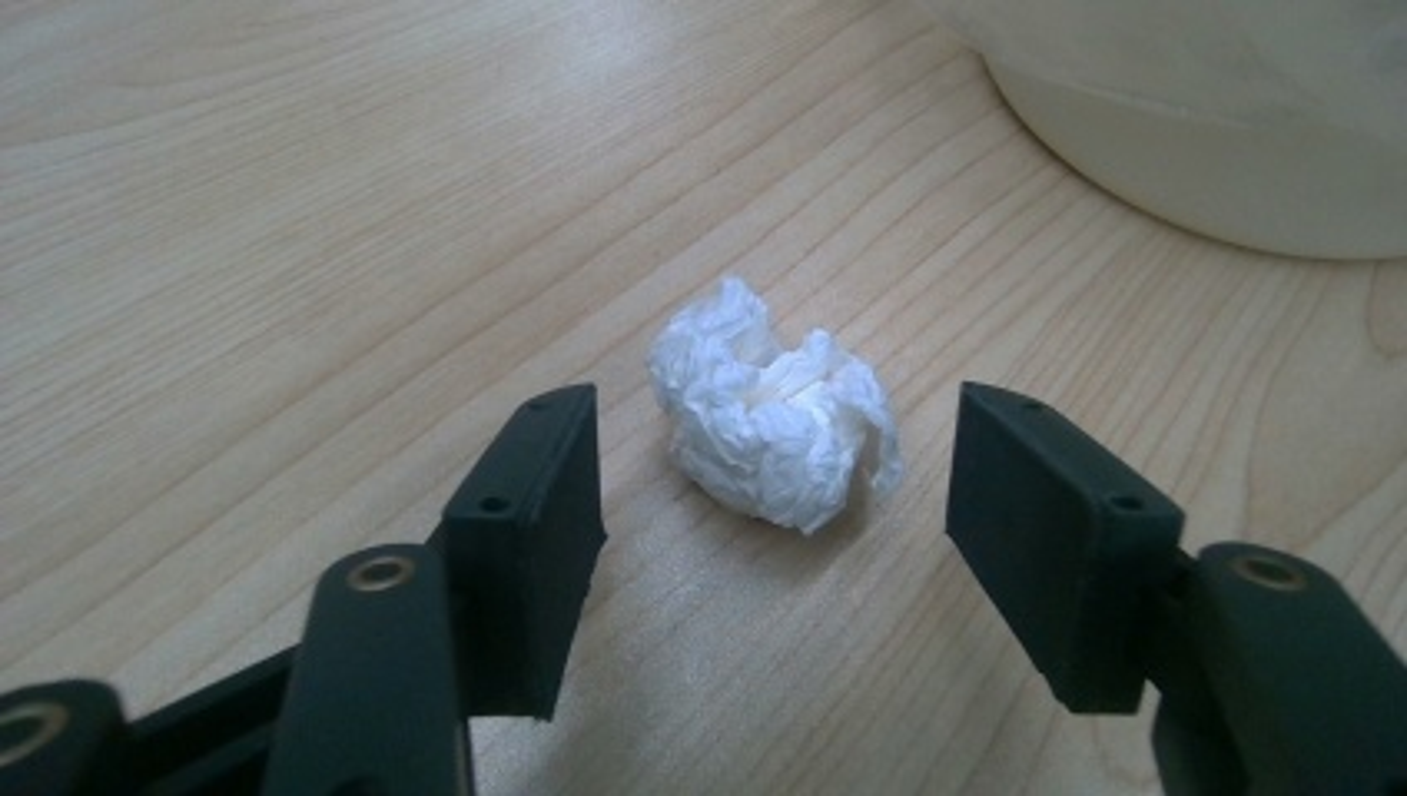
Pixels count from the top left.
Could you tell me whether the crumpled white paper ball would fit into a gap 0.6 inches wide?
no
